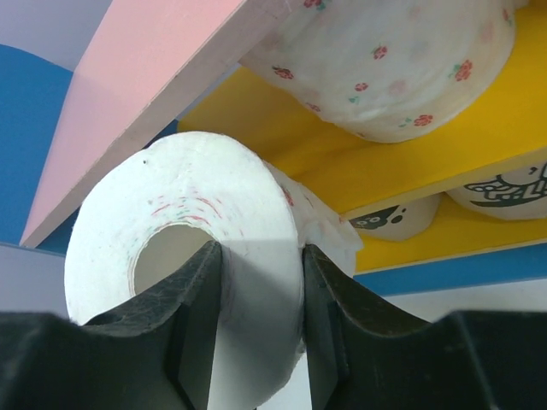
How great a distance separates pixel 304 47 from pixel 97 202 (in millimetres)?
103

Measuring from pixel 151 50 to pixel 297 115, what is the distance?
14.1cm

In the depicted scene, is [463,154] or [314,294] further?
[463,154]

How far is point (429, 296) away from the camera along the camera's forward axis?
0.45 metres

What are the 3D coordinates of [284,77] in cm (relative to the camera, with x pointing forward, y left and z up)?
(16.2, -0.5, 5.6)

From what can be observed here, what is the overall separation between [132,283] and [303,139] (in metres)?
0.16

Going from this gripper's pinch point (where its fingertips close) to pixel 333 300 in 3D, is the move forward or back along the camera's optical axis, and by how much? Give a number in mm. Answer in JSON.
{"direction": "back", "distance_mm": 62}

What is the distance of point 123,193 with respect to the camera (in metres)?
0.15

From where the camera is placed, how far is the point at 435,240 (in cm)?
31.2

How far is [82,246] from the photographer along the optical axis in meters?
0.15

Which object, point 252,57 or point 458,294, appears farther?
point 458,294

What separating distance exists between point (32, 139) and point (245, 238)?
1.068ft

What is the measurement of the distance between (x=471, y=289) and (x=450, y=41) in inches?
13.43

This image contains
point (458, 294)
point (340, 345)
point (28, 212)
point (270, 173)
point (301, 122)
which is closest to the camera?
point (340, 345)

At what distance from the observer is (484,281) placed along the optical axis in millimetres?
396

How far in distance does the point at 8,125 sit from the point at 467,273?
19.46 inches

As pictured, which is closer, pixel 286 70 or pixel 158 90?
pixel 158 90

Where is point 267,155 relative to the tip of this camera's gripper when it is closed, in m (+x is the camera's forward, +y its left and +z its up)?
(0.145, -0.001, 0.057)

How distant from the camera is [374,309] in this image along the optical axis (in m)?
0.08

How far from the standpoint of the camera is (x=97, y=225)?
150 millimetres

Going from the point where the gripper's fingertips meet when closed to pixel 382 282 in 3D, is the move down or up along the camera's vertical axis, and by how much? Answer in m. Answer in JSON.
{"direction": "down", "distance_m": 0.083}

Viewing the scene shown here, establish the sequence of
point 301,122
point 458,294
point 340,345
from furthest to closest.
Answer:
point 458,294 → point 301,122 → point 340,345

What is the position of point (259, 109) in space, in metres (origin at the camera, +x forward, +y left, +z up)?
(0.322, 0.012, 0.083)

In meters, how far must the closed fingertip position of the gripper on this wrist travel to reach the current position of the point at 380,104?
0.09

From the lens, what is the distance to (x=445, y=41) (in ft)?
0.49

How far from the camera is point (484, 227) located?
0.28 meters

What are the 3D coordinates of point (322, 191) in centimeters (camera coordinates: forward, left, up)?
(23.7, -3.1, 0.8)
